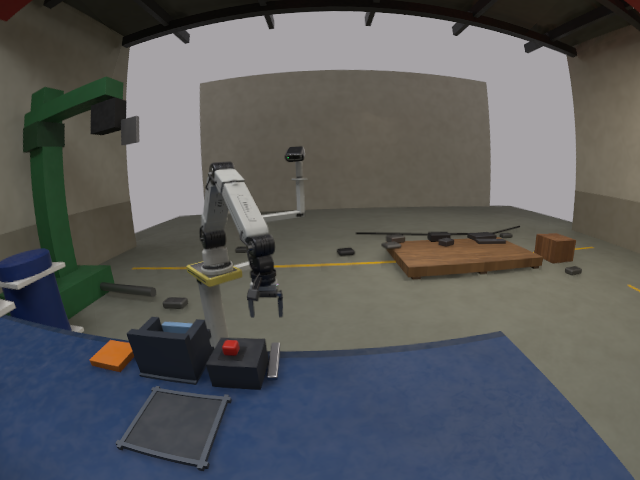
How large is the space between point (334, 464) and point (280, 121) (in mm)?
10623

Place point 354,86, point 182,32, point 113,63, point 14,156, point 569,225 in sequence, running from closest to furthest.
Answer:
point 14,156 < point 113,63 < point 182,32 < point 569,225 < point 354,86

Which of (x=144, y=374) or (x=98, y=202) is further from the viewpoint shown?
(x=98, y=202)

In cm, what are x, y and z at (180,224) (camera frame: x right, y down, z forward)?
(-457.1, -50.8, 882.0)

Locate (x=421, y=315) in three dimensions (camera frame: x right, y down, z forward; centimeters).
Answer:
(100.4, 74.7, 270.6)

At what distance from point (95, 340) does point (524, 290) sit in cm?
401.2

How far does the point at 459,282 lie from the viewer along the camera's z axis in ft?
11.225

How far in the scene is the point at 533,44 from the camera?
16.101ft

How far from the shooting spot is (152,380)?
695mm

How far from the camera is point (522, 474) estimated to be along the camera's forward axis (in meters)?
0.343

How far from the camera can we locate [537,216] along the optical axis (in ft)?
26.616

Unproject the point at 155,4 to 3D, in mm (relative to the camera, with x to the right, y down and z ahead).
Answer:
(-3146, -4504, 3656)

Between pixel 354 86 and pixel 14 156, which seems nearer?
pixel 14 156

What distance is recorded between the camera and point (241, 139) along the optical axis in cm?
1001.1

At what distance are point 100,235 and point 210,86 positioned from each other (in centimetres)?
745.8

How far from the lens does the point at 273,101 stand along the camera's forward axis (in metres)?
9.689

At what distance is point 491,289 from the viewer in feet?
10.221

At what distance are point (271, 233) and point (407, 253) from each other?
3.588 meters

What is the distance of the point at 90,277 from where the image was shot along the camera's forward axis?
118.13 inches

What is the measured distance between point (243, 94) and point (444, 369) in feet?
36.205

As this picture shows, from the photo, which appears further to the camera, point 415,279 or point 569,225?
point 569,225

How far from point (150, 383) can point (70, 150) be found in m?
5.431

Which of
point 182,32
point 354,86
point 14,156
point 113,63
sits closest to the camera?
point 14,156
